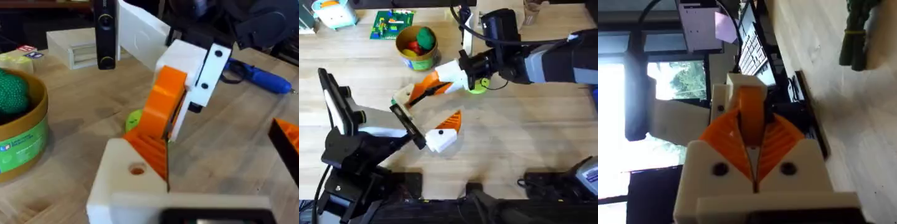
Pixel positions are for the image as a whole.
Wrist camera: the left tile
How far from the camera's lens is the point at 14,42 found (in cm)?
145.9

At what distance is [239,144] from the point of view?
429mm

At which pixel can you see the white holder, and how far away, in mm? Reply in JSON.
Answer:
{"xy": [124, 186], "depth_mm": 102}

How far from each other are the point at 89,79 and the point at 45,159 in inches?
9.75

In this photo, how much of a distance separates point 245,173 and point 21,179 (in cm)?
33.7

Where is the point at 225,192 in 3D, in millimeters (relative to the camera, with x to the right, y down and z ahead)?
(115, 122, 337)

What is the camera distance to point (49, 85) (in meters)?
0.50

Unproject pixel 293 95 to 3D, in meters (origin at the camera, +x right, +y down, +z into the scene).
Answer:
(0.428, -0.051, 0.644)

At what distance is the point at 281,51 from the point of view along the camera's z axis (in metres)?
1.86

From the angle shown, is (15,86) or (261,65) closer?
(15,86)

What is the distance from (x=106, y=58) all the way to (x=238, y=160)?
0.923ft

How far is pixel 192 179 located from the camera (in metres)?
0.35

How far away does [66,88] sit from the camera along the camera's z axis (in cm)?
50.2

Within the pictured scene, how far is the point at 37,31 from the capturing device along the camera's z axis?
2.94 meters

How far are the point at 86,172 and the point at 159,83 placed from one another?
0.23 m

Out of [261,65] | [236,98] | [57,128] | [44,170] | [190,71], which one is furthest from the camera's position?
[261,65]

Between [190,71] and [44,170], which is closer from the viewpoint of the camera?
[190,71]

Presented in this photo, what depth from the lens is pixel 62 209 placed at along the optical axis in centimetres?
28.8
